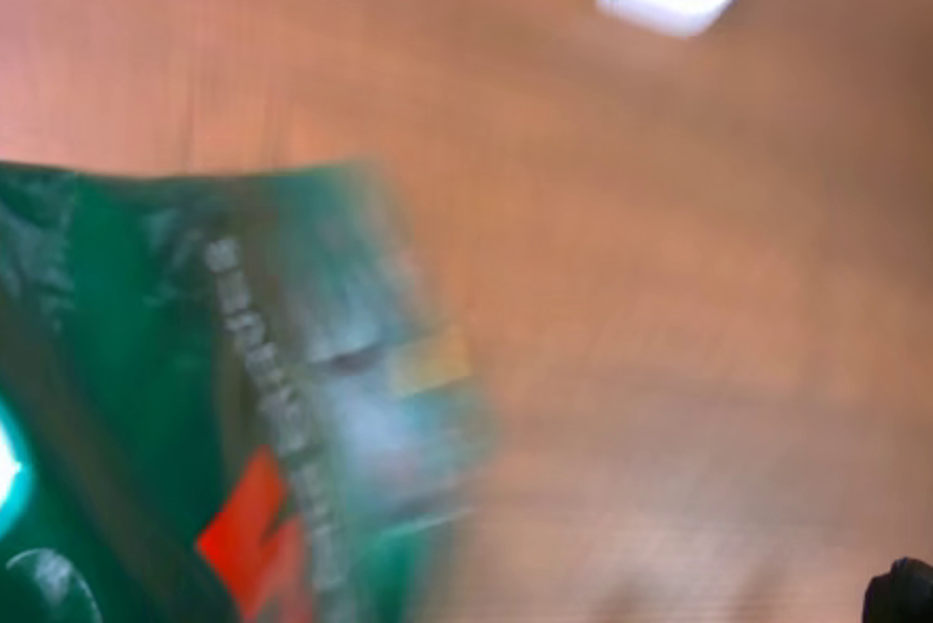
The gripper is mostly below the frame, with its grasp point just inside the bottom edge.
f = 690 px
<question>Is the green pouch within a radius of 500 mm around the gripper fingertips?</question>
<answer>Yep.</answer>
